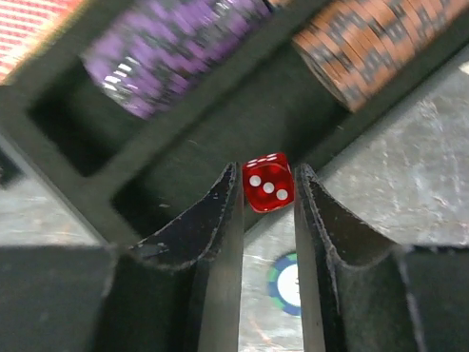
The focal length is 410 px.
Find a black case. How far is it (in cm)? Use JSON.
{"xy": [129, 168], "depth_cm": 17.4}
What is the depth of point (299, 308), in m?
0.243
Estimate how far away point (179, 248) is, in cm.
7.4
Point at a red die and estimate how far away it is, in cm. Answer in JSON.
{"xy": [266, 170], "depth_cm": 15.0}
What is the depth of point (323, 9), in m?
0.165
